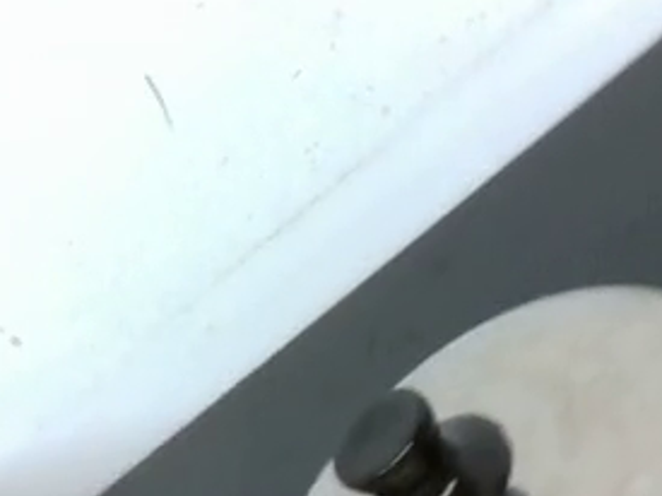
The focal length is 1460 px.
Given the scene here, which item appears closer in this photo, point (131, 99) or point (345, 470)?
point (345, 470)

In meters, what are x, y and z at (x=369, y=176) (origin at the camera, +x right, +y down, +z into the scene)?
(0.017, -0.032, 0.664)

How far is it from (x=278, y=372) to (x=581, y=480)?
259 mm

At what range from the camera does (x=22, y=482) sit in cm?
74.2

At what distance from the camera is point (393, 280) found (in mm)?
648

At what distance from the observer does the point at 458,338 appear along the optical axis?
58.1 centimetres

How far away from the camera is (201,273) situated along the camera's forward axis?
0.684 m

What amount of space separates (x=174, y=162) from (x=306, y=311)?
4.00 inches

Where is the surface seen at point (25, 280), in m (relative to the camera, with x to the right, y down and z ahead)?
(-0.144, 0.015, 0.678)

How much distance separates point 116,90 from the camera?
2.069 ft

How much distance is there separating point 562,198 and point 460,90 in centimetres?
7.8

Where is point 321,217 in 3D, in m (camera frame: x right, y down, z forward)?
(-0.004, -0.014, 0.673)

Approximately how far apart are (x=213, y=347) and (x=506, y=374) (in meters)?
0.246

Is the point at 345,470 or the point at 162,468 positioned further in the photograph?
the point at 162,468

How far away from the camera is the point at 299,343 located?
67.0 centimetres

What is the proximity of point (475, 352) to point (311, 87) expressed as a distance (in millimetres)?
172

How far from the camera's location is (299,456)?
0.603m

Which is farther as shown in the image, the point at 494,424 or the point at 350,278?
the point at 350,278

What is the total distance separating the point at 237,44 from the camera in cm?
62.5

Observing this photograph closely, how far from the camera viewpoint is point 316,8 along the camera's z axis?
62.0cm

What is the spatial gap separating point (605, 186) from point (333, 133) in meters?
0.129
